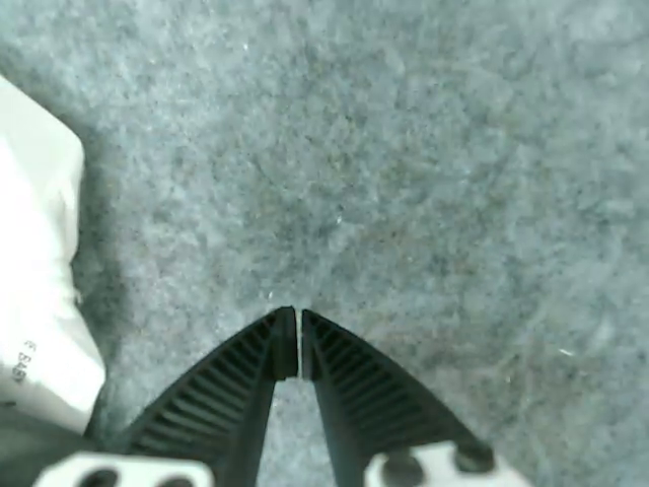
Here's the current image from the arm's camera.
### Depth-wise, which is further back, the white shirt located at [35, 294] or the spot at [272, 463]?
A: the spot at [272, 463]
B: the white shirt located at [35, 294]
A

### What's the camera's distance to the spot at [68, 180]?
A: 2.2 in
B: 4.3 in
B

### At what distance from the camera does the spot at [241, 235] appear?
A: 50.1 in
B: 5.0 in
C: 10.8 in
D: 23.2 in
B

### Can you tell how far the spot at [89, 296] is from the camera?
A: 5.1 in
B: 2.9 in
A

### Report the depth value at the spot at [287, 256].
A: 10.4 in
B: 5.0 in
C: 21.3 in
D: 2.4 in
B

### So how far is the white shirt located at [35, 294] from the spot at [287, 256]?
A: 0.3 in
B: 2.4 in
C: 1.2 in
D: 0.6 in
B

